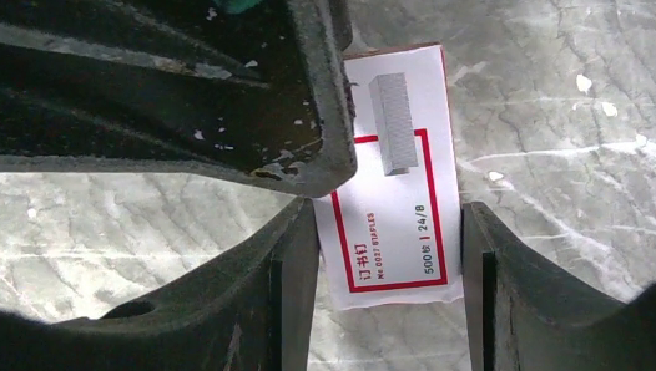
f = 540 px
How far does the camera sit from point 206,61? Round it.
The distance from the camera to point 206,61 is 3 inches.
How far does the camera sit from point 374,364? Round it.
The distance from the camera to point 374,364 is 7 inches.
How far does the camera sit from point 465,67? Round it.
The distance from the camera to point 465,67 is 6 inches.
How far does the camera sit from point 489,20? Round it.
The distance from the camera to point 489,20 is 5 inches.
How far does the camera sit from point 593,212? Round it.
The distance from the camera to point 593,212 is 6 inches.
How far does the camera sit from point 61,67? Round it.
The distance from the camera to point 61,67 is 3 inches.
